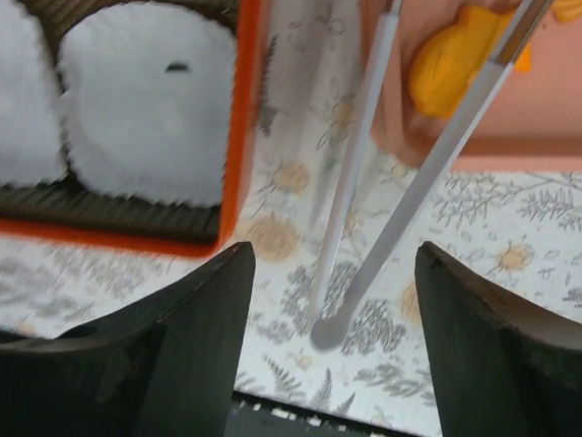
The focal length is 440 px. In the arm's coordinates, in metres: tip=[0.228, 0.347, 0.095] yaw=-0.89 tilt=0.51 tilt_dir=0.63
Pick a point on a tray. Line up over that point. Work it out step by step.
Tray: pixel (554, 126)
Going straight down, the gripper lands at: (330, 170)
Error right in the picture ≈ 0.108 m
Error up in the picture ≈ 0.026 m
Picture right, in the arm's axes = (cos(yaw), sin(yaw)) = (cos(-0.89), sin(-0.89)) = (0.629, -0.777)
Picture up, in the arm's axes = (-sin(yaw), cos(yaw)) = (0.777, 0.629)
Move = error right × picture right + error up × picture up = 0.108 × (0.629, -0.777) + 0.026 × (0.777, 0.629) = (0.088, -0.068) m
New position = tip + move = (0.228, 0.347) + (0.088, -0.068) = (0.316, 0.279) m
Length of the move = √(0.088² + (-0.068)²) = 0.111 m
Lined up before the move (within 0.02 m)? 0.111 ≥ 0.02, so no
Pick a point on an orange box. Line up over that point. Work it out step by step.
Orange box: pixel (251, 29)
Going straight down, the gripper lands at: (330, 170)
Error right in the picture ≈ -0.027 m
Error up in the picture ≈ 0.071 m
Picture right, in the arm's axes = (cos(yaw), sin(yaw)) = (cos(-0.89), sin(-0.89)) = (0.629, -0.777)
Picture up, in the arm's axes = (-sin(yaw), cos(yaw)) = (0.777, 0.629)
Move = error right × picture right + error up × picture up = -0.027 × (0.629, -0.777) + 0.071 × (0.777, 0.629) = (0.038, 0.066) m
New position = tip + move = (0.228, 0.347) + (0.038, 0.066) = (0.266, 0.413) m
Length of the move = √(0.038² + 0.066²) = 0.076 m
Lined up before the move (within 0.02 m)? 0.076 ≥ 0.02, so no
